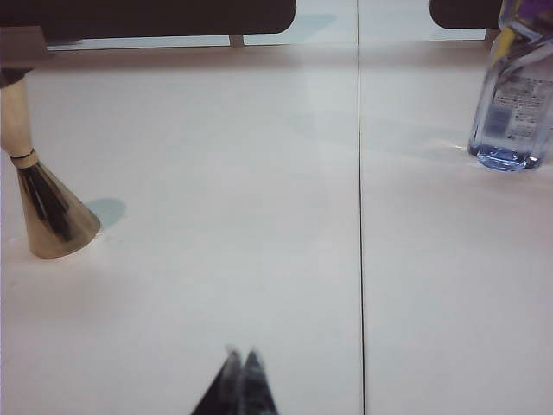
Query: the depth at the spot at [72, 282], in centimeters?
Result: approximately 27.5 centimeters
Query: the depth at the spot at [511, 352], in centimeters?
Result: approximately 21.3 centimeters
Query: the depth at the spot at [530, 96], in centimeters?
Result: approximately 30.4 centimeters
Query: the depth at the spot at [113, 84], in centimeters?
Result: approximately 57.1 centimeters
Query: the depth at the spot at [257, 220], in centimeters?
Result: approximately 31.4 centimeters
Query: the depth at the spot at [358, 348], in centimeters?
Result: approximately 22.1 centimeters
